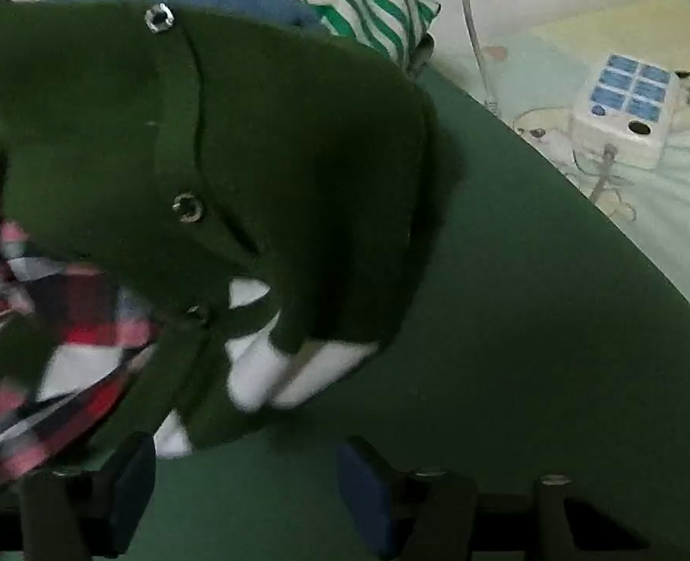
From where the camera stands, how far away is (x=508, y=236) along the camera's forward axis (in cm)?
31.0

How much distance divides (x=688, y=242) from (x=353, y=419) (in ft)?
1.237

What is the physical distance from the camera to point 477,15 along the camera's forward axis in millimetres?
659

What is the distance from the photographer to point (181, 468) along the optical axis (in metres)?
0.242

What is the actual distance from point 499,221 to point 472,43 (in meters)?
0.426

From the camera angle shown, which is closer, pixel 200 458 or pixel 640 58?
pixel 200 458

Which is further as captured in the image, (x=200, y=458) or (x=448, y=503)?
(x=200, y=458)

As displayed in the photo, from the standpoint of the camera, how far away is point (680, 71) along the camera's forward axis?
60.8 cm

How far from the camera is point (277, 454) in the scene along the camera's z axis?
0.794 ft

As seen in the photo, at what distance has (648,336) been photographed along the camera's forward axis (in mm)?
256

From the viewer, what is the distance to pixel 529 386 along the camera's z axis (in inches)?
9.80

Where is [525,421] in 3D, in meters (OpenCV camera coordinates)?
(0.079, 0.059, 0.238)

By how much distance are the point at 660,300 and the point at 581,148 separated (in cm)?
30.8

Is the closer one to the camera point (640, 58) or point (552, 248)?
point (552, 248)

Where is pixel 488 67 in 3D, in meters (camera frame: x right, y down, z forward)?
(0.181, -0.259, 0.661)

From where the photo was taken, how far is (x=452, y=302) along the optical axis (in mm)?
285

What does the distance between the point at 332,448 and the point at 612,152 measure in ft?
1.421

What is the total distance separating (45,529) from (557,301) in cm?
26.0

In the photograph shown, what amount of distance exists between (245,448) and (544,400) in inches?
5.31

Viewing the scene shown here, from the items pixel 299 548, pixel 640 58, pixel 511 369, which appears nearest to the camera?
pixel 299 548

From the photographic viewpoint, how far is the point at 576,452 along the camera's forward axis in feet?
0.736

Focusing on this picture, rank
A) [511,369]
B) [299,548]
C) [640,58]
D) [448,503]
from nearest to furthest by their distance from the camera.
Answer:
[448,503]
[299,548]
[511,369]
[640,58]

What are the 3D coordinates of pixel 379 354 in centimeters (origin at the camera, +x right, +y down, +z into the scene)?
(1.6, 3.5, 27.0)
